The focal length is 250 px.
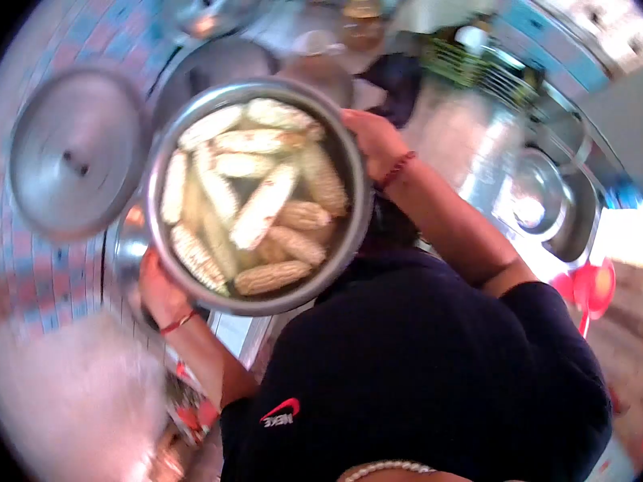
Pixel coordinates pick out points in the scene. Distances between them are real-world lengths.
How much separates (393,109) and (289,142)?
0.338 meters

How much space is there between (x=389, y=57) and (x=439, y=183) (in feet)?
1.689

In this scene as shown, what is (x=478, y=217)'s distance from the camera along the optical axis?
270 mm

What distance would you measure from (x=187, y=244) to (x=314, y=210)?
220 millimetres

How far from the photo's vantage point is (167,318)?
0.308 m

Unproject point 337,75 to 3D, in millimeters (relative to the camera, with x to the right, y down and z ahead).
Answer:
(34, -411, 516)

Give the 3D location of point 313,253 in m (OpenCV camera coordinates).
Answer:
(-0.012, 0.020, 0.379)

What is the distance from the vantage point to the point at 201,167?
36.3 cm

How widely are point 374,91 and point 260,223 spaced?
45.2 cm

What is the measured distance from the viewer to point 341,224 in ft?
1.278

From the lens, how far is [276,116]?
0.356 meters

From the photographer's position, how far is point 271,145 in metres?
0.361

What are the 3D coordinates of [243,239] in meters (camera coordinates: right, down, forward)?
(-0.116, -0.002, 0.354)

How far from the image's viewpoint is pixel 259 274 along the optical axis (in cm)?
37.3

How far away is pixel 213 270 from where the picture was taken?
0.372 meters

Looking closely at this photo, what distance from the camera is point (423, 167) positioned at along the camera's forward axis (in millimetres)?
271
